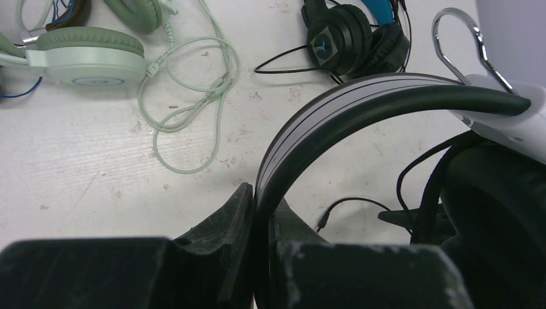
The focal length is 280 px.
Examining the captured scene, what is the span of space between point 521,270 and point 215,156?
348mm

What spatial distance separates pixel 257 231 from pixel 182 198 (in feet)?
1.024

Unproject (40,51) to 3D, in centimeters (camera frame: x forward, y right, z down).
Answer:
(26.3, -22.0, -10.1)

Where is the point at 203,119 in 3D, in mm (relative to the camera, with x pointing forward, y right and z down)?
(401, -97, -55)

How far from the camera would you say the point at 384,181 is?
0.518m

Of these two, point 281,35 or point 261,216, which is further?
point 281,35

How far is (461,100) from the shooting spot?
87 mm

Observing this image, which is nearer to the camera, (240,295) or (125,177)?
(240,295)

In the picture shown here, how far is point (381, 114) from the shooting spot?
0.288 ft

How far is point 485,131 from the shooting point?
104mm

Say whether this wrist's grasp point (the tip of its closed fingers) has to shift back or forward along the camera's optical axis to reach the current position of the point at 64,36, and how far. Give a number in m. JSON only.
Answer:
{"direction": "forward", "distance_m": 0.111}

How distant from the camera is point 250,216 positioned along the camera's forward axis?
10.1 centimetres

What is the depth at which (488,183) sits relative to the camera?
12.1 cm

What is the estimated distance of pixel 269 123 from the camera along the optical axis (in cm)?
43.9

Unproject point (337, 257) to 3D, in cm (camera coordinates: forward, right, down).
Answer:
(3.3, 0.8, 1.2)

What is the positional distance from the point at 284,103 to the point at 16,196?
1.200 ft

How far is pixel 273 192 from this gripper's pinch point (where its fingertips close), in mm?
53

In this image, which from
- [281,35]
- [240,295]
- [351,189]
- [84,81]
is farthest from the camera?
[351,189]

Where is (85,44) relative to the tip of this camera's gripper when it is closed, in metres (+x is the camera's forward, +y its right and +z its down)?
(0.116, -0.173, -0.126)

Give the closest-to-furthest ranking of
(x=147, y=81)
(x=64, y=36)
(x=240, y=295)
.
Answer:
(x=240, y=295)
(x=64, y=36)
(x=147, y=81)

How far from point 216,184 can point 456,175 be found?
317mm

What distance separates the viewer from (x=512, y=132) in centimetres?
9.3

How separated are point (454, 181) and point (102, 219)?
0.376 m

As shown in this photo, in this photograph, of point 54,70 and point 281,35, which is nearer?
point 54,70

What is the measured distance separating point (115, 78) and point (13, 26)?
0.485ft

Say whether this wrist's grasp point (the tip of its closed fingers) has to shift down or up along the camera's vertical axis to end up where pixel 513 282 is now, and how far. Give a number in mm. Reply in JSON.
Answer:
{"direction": "down", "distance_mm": 35}

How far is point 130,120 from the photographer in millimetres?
366
